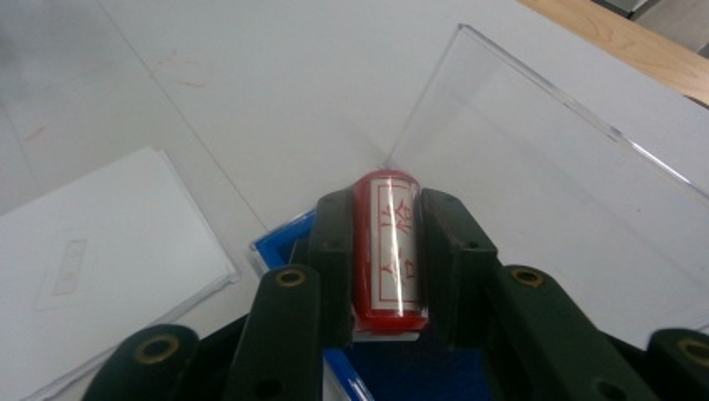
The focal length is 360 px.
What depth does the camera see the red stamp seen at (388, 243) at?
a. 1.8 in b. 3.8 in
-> b
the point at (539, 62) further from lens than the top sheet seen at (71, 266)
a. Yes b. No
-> a
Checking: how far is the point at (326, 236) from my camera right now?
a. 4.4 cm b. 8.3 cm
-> b
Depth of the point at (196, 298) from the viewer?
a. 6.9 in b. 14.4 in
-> a
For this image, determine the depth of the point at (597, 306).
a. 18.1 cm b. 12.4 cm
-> a
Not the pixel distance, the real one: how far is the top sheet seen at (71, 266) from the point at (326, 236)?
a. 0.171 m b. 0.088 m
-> a
